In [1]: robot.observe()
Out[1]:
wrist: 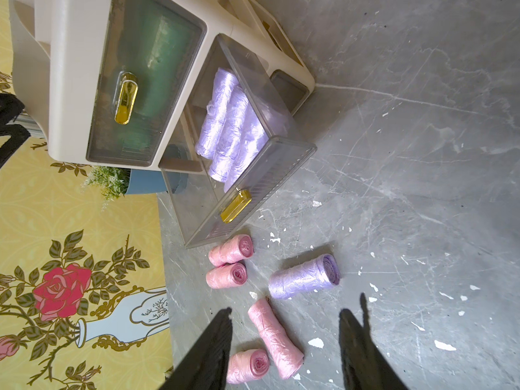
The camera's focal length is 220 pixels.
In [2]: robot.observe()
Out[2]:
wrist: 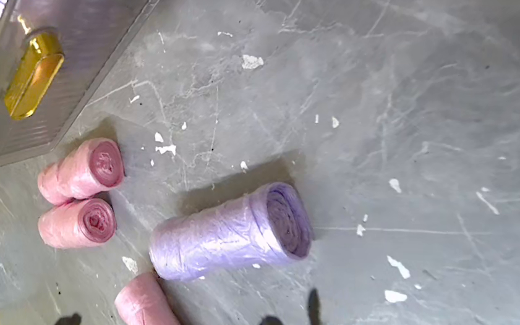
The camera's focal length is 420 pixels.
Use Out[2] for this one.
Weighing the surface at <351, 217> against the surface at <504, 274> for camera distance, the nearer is the surface at <504, 274>.
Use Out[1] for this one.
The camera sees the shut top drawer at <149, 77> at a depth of 22 centimetres.
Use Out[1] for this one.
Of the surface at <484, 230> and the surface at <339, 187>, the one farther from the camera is the surface at <339, 187>.
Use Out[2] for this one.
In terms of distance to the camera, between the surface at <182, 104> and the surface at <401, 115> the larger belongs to the surface at <182, 104>.
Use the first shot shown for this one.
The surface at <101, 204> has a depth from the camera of 73 centimetres.
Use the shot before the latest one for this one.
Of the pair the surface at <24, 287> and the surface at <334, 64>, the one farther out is the surface at <24, 287>.
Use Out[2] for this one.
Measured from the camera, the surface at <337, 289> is 24 centimetres away.
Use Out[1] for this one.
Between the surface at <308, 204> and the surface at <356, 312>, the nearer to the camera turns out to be the surface at <356, 312>.
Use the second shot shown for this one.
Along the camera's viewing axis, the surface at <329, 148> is 23 centimetres out.
